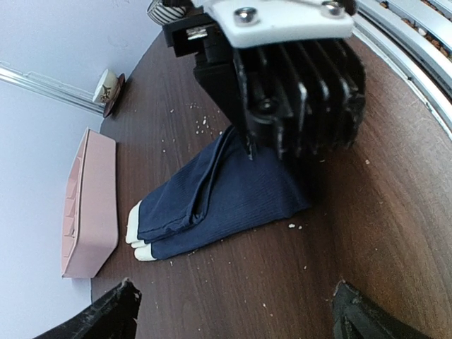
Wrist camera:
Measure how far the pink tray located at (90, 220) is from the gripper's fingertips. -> Around 362 mm
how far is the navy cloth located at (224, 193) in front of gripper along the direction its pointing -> Around 121 mm
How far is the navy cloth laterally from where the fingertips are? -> Left by 9 mm
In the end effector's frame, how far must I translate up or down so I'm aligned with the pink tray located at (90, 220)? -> Down by 130 mm
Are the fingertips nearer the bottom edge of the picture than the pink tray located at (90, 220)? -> Yes
